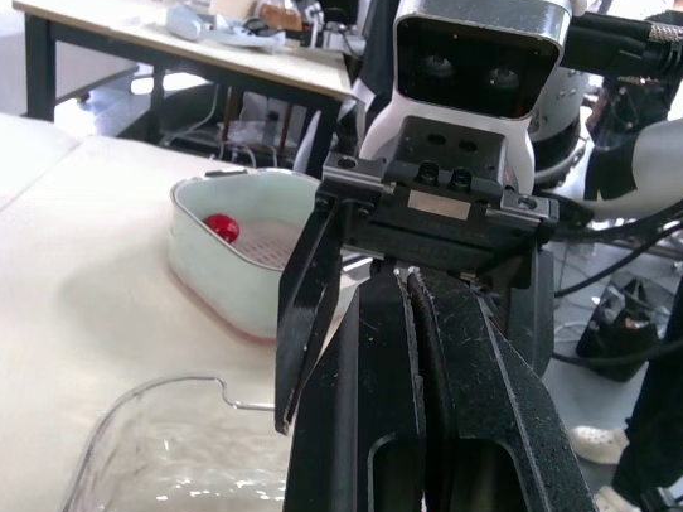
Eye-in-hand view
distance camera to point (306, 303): 135 millimetres
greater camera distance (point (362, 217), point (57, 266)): Point (57, 266)
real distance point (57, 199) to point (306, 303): 439 millimetres
